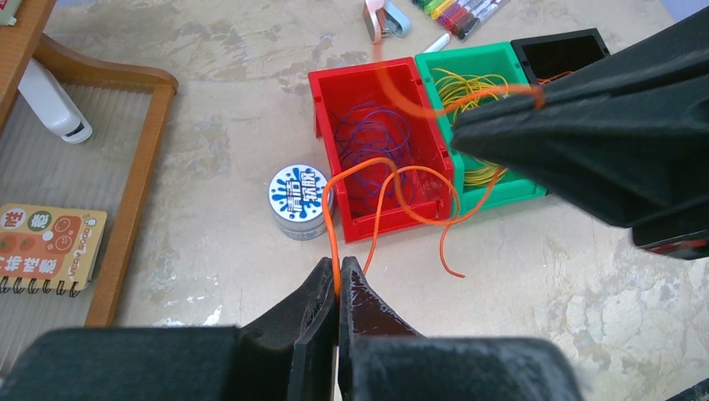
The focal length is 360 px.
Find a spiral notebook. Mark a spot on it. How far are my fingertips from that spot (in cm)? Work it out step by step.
Where the fingertips would meet: at (341, 264), depth ≈ 14.8 cm
Spiral notebook: at (50, 236), depth ≈ 35.1 cm
Ahead = object depth − fingertip depth = 35.1 − 14.8 = 20.3 cm
Right of the fingertips ≈ -29.8 cm
Down from the fingertips ≈ 0.7 cm
Total distance = √(ahead² + right² + down²) = √(20.3² + (-29.8)² + 0.7²) = 36.1 cm
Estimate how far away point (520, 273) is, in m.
0.417
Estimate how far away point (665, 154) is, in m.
0.120
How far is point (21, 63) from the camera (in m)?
0.267
